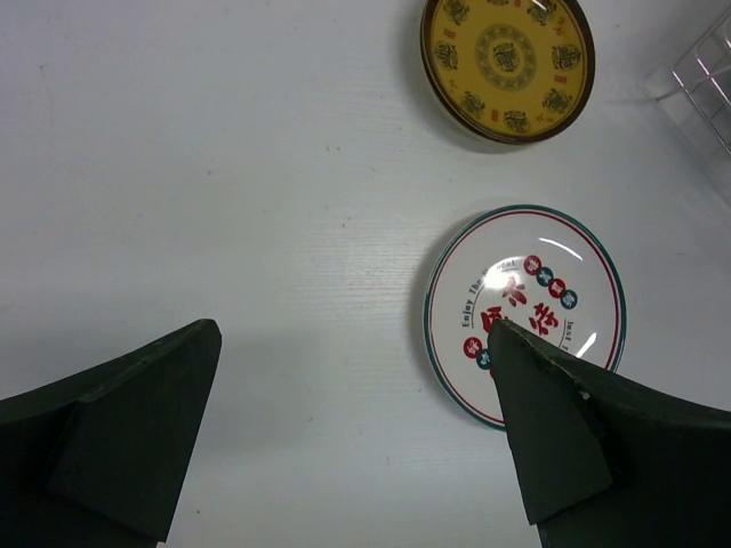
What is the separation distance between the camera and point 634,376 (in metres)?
0.384

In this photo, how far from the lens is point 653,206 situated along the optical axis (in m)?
0.396

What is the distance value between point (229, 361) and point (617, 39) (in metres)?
0.427

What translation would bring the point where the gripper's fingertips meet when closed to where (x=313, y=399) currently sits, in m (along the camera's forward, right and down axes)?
(0.168, -0.033, 0.068)

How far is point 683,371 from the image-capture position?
39.7 centimetres

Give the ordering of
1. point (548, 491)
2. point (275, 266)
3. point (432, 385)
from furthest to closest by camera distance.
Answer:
point (432, 385)
point (275, 266)
point (548, 491)

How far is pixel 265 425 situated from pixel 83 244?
0.169m

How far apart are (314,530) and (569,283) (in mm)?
273

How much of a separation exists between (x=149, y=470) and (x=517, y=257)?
0.311m

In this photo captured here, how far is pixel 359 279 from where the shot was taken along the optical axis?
0.330 metres

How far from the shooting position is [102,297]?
288 millimetres

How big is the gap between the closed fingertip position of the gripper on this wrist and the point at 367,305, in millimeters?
181

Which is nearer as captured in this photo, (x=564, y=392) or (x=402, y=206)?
(x=564, y=392)

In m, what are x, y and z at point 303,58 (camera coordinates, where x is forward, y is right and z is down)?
(0.326, -0.048, -0.163)

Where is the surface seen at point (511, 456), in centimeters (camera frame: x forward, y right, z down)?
(35.3, 11.3, 14.0)

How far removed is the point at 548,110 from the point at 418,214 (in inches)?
5.34

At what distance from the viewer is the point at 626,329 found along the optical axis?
384mm

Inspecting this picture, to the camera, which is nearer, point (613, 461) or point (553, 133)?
point (613, 461)

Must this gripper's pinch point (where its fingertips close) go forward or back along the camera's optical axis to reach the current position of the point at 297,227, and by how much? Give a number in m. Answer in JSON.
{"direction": "forward", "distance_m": 0.170}

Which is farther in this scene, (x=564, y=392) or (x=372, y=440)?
(x=372, y=440)

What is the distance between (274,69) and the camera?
12.62 inches

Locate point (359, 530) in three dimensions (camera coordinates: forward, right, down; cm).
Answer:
(32.2, -0.7, 18.2)

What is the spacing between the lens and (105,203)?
0.291 m

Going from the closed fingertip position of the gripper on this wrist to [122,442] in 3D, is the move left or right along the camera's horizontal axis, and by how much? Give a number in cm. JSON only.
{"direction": "left", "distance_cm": 4.5}

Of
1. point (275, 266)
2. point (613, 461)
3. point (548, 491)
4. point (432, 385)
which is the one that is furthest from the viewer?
point (432, 385)

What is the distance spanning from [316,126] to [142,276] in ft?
0.528

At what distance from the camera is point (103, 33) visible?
0.294 meters
